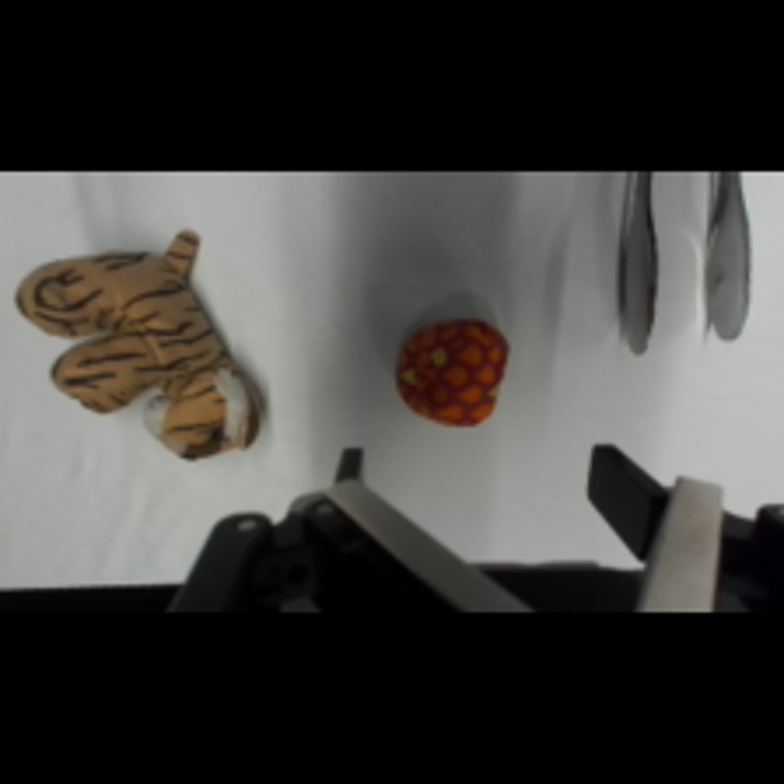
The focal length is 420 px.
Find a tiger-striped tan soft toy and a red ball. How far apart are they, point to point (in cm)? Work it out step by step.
Tiger-striped tan soft toy: pixel (141, 344), depth ≈ 21.9 cm
Red ball: pixel (453, 372), depth ≈ 24.1 cm
Gap in the image plane ≈ 16.5 cm
Depth gap = 24.1 − 21.9 = 2.2 cm
Distance = √(gap in the image plane² + depth gap²) = √(16.5² + 2.2²) = 16.6 cm
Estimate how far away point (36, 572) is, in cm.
33.3
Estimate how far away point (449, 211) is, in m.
0.26
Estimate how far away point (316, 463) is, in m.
0.31
